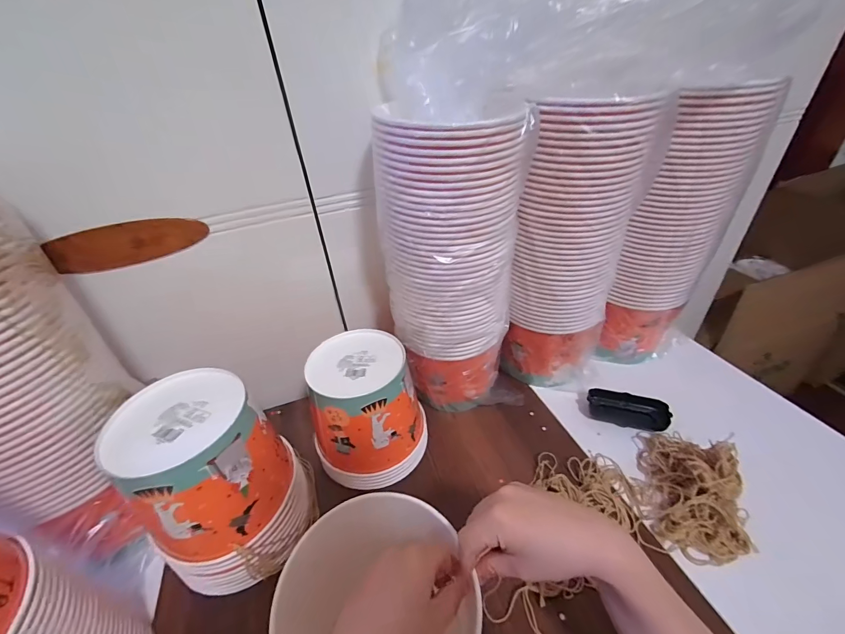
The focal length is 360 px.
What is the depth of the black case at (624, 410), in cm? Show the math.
Edges: (587, 403), (672, 417)
True size ≈ 13.2 cm
Size in the image = √((672 − 587)² + (417 − 403)²) = 86 px
Depth = focal length × true size ÷ size in the image = 360 × 13.2 ÷ 86 = 55.3 cm
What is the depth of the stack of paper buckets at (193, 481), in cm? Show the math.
Edges: (147, 385), (277, 572)
True size ≈ 25.4 cm
Size in the image = √((277 − 147)² + (572 − 385)²) = 228 px
Depth = focal length × true size ÷ size in the image = 360 × 25.4 ÷ 228 = 40.1 cm
